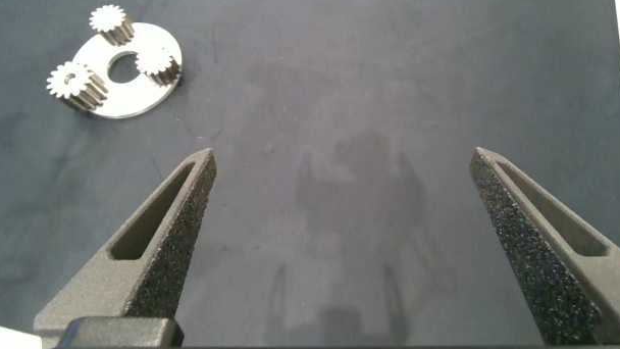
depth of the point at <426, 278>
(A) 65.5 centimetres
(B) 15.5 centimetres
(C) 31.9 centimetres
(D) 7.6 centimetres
(C)

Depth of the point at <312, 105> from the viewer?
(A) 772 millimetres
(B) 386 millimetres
(B)

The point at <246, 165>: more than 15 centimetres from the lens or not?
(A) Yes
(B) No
(A)

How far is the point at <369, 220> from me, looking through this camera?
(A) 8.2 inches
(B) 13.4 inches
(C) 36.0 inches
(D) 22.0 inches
(B)

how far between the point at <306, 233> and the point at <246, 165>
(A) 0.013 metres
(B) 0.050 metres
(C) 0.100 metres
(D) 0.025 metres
(C)

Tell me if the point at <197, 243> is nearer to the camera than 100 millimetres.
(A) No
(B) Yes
(A)

